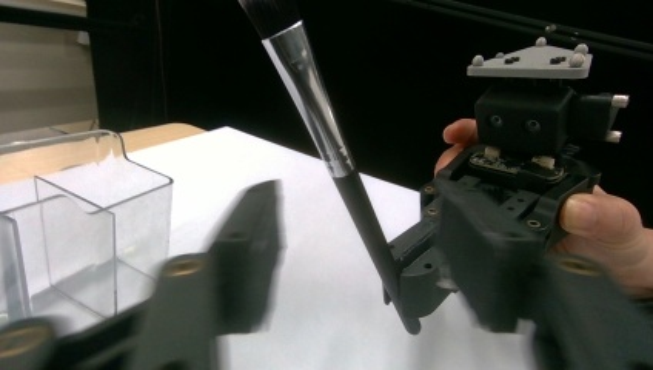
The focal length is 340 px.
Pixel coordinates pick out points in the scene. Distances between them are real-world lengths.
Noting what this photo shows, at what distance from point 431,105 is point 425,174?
225 millimetres

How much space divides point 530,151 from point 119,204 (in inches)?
8.59

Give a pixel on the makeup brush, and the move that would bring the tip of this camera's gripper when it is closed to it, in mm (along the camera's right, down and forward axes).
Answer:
[339, 164], offset (-6, -13, -22)

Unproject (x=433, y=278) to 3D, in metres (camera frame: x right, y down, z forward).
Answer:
(0.041, 0.036, 0.129)

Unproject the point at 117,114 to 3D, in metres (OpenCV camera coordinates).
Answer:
(-0.783, -0.263, 1.242)

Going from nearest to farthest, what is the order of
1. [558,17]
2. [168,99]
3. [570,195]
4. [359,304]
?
[570,195] < [359,304] < [558,17] < [168,99]

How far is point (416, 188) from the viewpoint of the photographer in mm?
1135

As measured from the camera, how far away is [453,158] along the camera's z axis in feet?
0.698

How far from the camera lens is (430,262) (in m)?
0.132

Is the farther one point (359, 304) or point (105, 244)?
point (359, 304)

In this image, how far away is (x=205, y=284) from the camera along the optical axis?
0.212 ft

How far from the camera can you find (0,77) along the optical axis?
1.182 m

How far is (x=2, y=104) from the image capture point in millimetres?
1211

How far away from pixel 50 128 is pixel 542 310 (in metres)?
1.815

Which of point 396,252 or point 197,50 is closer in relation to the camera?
point 396,252

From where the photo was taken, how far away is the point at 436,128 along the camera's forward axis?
105.7cm

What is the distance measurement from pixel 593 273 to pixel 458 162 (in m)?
0.137

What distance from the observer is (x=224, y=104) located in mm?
1310
